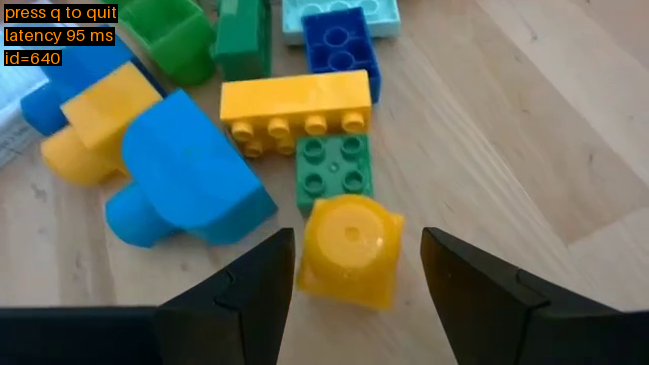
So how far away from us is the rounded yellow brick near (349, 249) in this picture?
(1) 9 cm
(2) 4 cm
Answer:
1
